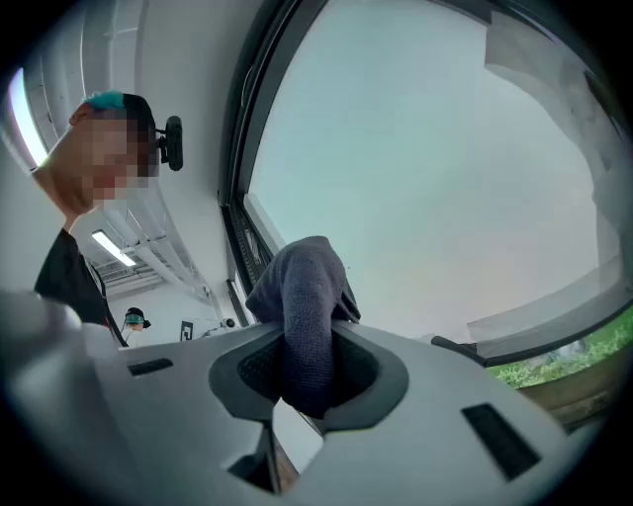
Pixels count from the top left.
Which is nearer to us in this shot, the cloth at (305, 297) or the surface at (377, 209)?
Between the cloth at (305, 297) and the surface at (377, 209), the lens is nearest to the cloth at (305, 297).
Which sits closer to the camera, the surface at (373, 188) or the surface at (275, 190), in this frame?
Comparing the surface at (373, 188) and the surface at (275, 190), the smaller distance from the camera belongs to the surface at (373, 188).
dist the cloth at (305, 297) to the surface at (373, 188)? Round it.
From the cloth at (305, 297) to the surface at (373, 188) it is 0.24 m.
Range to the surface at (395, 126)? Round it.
The camera is separated from the surface at (395, 126) by 0.18 m.
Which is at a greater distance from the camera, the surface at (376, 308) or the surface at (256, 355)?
Of the two, the surface at (376, 308) and the surface at (256, 355), the farther is the surface at (376, 308).
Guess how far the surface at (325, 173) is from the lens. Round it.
The distance between the camera and the surface at (325, 173) comes out to 0.31 m.
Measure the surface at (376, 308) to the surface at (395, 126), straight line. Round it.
The surface at (376, 308) and the surface at (395, 126) are 0.39 m apart.
